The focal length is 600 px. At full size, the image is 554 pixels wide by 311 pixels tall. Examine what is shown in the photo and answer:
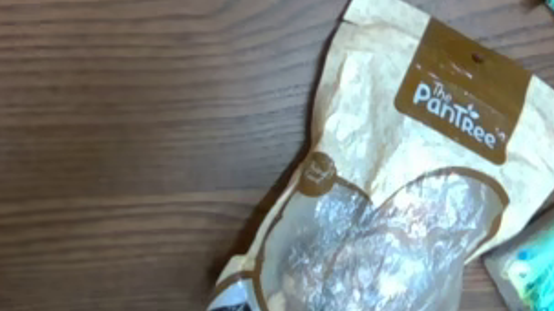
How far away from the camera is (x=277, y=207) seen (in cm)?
31.5

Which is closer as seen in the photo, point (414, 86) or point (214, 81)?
point (414, 86)

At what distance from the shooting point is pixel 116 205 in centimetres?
33.3

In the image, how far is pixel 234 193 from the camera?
1.103ft

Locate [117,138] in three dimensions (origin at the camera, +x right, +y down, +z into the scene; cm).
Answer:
(-8.5, -0.9, 33.2)

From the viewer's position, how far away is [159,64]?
33.2 centimetres

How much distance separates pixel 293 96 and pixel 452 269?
0.128m

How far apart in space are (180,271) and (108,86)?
0.108 m

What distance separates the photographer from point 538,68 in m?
0.344

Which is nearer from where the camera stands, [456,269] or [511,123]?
[456,269]

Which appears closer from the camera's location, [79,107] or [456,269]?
[456,269]

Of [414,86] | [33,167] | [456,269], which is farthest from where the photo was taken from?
[33,167]

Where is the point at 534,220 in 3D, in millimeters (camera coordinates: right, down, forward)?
(155, 39, 344)

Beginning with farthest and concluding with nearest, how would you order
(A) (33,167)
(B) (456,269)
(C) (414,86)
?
(A) (33,167) → (C) (414,86) → (B) (456,269)

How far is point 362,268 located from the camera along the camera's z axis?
30.4 cm

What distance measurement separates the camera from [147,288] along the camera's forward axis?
1.100 ft

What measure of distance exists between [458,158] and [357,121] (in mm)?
55

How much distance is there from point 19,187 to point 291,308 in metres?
0.159

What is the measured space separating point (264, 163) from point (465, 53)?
0.419 ft

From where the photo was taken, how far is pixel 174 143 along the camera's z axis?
33.4 cm

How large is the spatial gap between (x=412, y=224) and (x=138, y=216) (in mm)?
149

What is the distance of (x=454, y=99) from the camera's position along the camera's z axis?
1.010ft

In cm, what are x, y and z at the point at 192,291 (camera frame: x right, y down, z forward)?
(-4.6, 7.6, 33.7)
